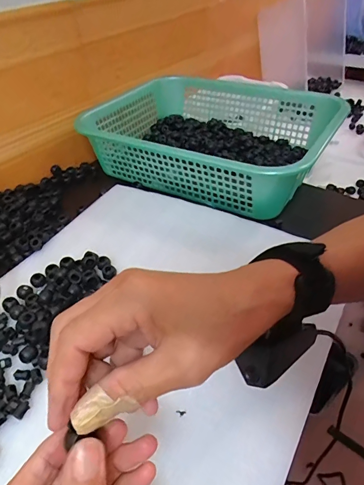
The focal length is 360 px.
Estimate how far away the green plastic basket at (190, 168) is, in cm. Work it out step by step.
Opposite edges: (75, 120), (316, 161)
Real size ≈ 41.2 cm
Size in pixels = √((316 − 75)² + (161 − 120)²) = 244 px
Depth = focal length × real size ÷ size in pixels = 360 × 41.2 ÷ 244 = 60.8 cm
